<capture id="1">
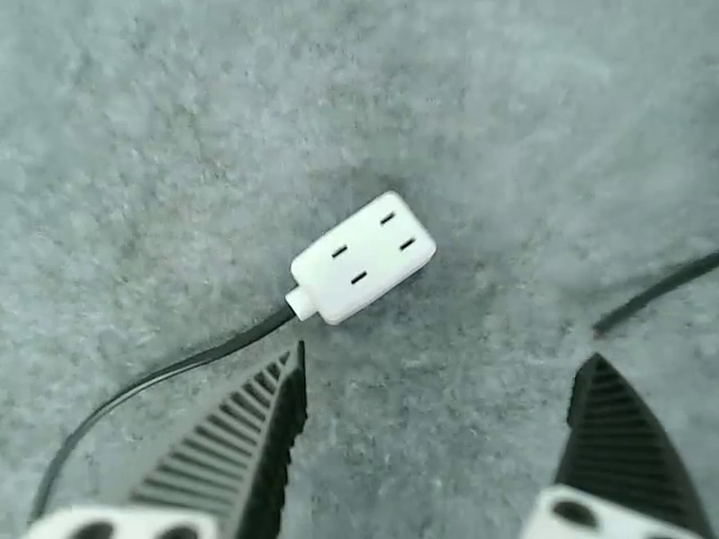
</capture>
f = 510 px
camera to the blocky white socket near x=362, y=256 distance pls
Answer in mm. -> That's 186 millimeters.
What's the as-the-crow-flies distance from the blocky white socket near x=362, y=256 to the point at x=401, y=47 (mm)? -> Around 104 millimeters.
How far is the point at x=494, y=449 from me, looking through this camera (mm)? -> The camera is 192 millimeters from the point at x=494, y=449.
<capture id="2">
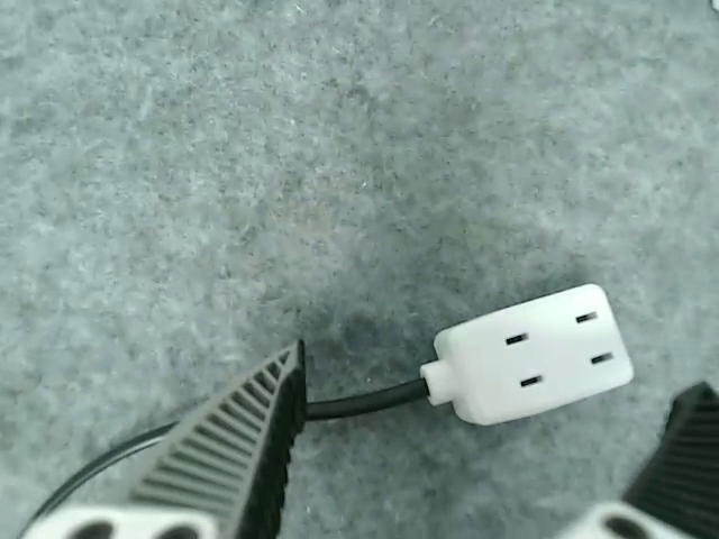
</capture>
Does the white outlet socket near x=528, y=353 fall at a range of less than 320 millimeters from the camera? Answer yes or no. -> Yes.
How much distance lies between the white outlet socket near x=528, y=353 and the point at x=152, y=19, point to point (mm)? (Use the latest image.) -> Roughly 159 millimeters.
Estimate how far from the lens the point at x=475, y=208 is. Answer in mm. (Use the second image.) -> I'd say 167 millimeters.
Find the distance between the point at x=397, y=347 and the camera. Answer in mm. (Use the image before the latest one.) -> It's 199 millimeters away.
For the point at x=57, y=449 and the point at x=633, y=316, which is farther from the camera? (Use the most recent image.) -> Looks like the point at x=633, y=316.
